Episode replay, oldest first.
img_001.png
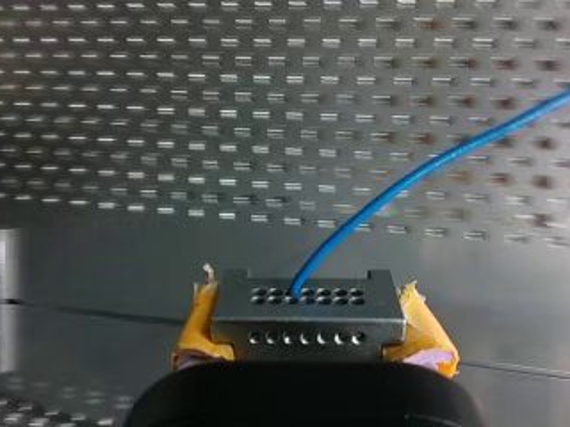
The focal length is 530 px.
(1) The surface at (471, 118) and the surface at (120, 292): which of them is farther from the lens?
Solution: surface at (120, 292)
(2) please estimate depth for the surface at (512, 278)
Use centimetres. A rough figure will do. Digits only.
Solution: 28
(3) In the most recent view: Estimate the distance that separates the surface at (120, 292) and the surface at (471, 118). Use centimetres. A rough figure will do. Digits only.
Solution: 23
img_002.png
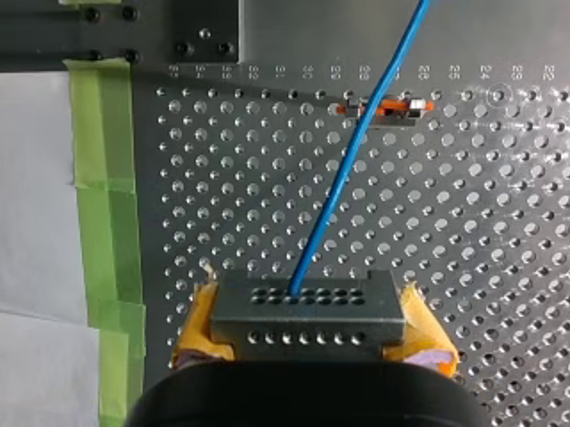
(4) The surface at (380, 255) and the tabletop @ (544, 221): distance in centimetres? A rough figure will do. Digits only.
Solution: 12
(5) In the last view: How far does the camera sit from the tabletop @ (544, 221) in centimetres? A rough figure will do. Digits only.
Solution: 37
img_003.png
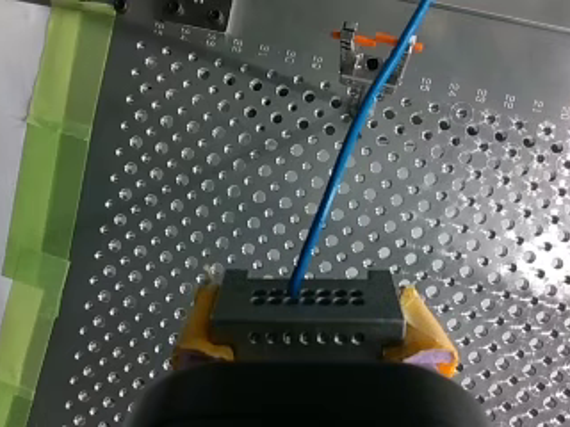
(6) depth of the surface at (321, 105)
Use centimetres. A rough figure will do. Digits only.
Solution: 39
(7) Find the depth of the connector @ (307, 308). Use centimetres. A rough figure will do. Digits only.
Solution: 12
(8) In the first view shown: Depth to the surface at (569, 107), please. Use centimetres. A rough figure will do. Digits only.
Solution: 27
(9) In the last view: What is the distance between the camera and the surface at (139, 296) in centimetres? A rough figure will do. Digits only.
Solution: 41
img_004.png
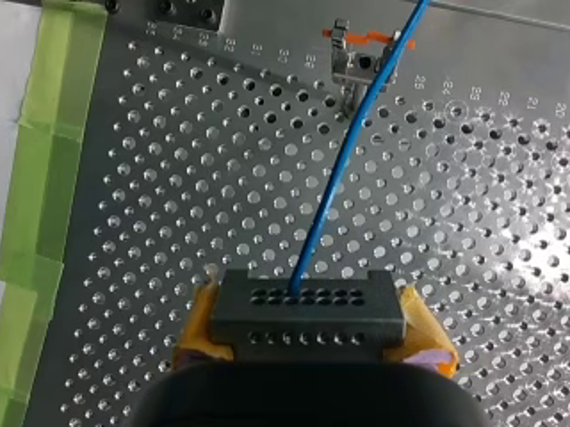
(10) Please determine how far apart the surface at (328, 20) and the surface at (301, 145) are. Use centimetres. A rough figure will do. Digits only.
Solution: 9
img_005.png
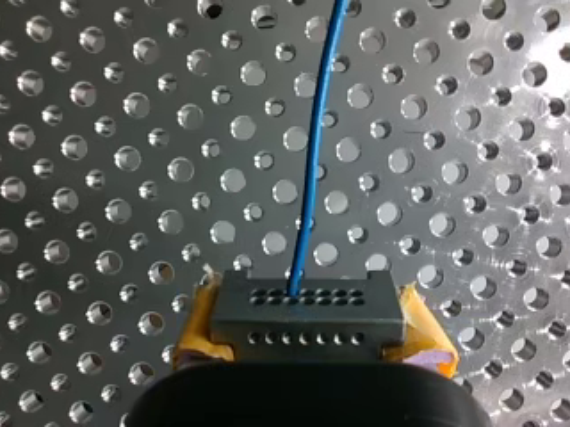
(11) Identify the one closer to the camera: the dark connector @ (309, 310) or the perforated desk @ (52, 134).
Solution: dark connector
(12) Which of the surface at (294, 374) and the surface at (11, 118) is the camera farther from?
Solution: surface at (11, 118)
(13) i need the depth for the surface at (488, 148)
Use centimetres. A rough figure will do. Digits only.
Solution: 20
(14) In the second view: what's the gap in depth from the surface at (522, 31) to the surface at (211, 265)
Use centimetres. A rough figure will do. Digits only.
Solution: 7
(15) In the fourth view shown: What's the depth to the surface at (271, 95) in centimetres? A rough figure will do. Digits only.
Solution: 40
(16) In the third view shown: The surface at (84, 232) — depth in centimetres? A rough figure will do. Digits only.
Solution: 41
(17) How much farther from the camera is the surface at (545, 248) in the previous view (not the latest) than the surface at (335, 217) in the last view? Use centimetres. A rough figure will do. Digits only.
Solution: 18
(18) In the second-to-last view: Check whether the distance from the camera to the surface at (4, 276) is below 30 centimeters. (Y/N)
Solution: N.
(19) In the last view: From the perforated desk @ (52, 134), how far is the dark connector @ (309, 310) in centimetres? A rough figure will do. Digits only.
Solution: 14
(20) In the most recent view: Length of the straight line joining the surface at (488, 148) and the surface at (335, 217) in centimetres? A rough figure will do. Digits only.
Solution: 6
